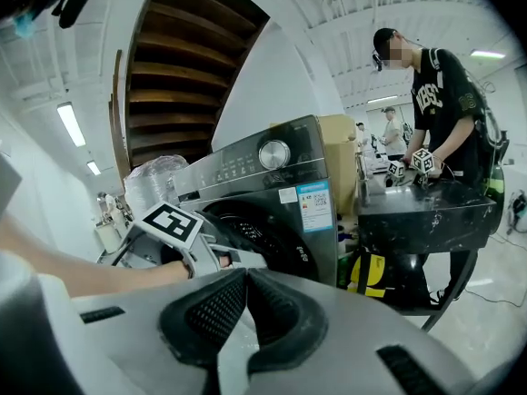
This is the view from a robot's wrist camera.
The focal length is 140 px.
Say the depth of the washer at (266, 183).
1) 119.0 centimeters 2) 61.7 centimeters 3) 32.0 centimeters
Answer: 3
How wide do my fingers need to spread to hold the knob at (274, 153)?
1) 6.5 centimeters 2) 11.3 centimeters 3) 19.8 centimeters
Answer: 1
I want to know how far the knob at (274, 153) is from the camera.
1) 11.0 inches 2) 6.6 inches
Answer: 1
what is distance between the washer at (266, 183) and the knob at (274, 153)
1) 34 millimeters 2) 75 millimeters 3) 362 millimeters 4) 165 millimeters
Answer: 2
